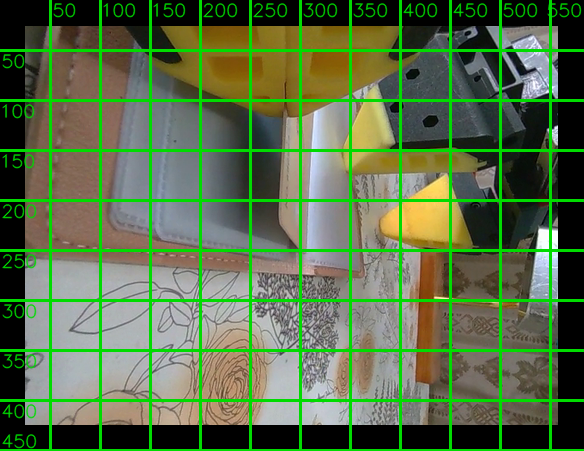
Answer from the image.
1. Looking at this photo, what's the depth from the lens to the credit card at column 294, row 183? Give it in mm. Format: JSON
{"result_mm": 113}
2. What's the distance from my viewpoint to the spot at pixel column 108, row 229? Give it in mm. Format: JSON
{"result_mm": 65}
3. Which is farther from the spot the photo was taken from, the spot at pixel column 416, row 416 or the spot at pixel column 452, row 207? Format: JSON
{"result": "spot at pixel column 416, row 416"}
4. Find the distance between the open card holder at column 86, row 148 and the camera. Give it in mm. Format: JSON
{"result_mm": 62}
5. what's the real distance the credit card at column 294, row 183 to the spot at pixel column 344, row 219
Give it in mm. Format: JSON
{"result_mm": 74}
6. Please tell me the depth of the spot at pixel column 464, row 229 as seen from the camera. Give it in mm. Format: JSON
{"result_mm": 228}
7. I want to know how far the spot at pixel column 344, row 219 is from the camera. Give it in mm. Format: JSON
{"result_mm": 181}
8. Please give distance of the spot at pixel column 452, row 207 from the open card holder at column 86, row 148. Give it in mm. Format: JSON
{"result_mm": 231}
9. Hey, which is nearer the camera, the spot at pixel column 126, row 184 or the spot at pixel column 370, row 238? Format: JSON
{"result": "spot at pixel column 126, row 184"}
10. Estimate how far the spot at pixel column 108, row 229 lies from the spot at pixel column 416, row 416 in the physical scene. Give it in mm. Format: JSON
{"result_mm": 457}
